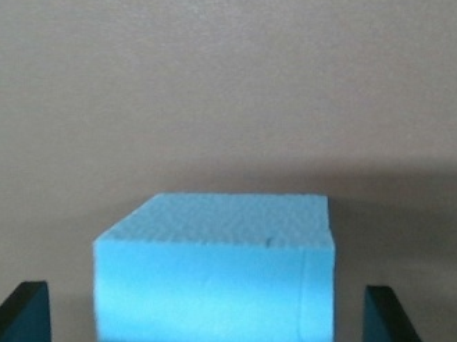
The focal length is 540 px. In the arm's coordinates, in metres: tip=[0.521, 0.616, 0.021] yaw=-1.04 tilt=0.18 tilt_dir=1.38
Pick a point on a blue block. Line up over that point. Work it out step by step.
Blue block: pixel (213, 282)
Where the gripper would land: (211, 296)
Gap right in the picture ≈ 0.008 m
Gap up in the picture ≈ 0.016 m
Picture right, in the arm's axes = (cos(yaw), sin(yaw)) = (cos(-1.04), sin(-1.04)) = (0.506, -0.862)
Picture up, in the arm's axes = (-sin(yaw), cos(yaw)) = (0.862, 0.506)
Move = gap right × picture right + gap up × picture up = 0.008 × (0.506, -0.862) + 0.016 × (0.862, 0.506) = (0.018, 0.001) m
New position = tip + move = (0.521, 0.616) + (0.018, 0.001) = (0.539, 0.617) m
Distance to move = √(0.018² + 0.001²) = 0.018 m
Lined up already (within 0.02 m)? 0.018 < 0.02, so yes
